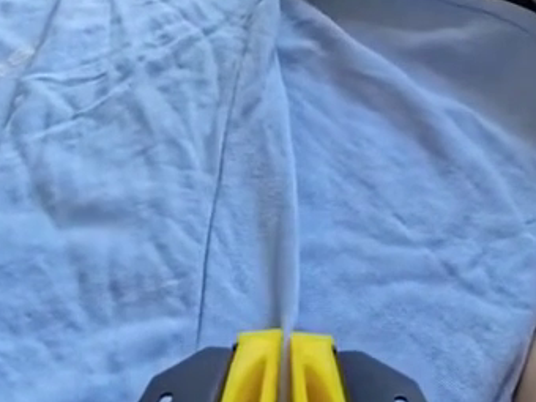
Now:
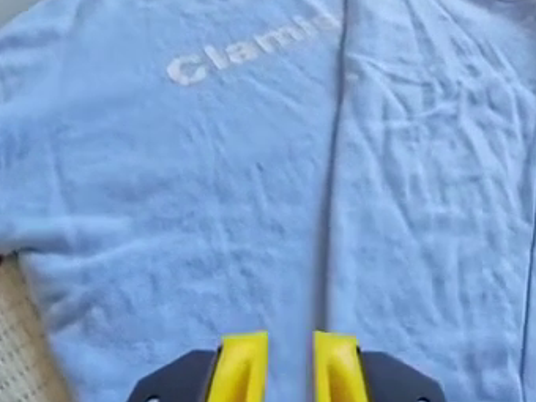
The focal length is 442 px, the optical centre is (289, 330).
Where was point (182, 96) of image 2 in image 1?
out of view
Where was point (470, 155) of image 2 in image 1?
[142, 127]
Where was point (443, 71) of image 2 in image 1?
[125, 54]
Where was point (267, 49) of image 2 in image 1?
out of view
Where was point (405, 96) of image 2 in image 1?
[76, 96]
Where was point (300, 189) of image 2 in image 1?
out of view
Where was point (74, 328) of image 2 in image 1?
out of view
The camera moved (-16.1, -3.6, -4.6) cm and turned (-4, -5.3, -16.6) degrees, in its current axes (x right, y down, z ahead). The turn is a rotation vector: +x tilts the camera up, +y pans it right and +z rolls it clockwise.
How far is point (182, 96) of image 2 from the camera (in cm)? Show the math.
Same point in image 1: out of view, so can't triangulate
Depth by eye ≈ 29.1 cm
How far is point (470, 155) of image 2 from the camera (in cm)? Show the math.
Same point in image 1: (142, 127)
Lens distortion: too large to triangulate
Depth by eye ≈ 29.6 cm
